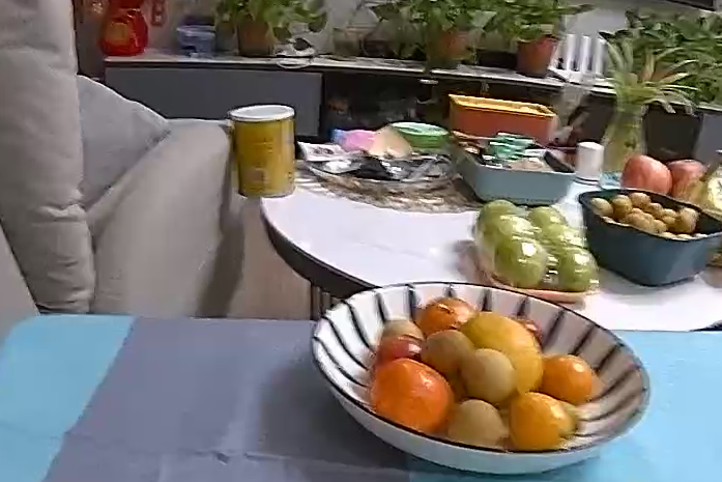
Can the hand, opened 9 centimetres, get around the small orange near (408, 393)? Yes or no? yes
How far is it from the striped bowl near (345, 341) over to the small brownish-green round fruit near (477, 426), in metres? Approximately 0.106 metres.
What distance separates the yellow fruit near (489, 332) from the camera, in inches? The yellow fruit near (489, 332) sits about 16.1 inches away.
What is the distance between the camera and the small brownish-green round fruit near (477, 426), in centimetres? Somewhere near 36.8 centimetres.
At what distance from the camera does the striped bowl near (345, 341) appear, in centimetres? 44.2 centimetres.
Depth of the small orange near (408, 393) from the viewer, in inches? 14.6 inches from the camera.
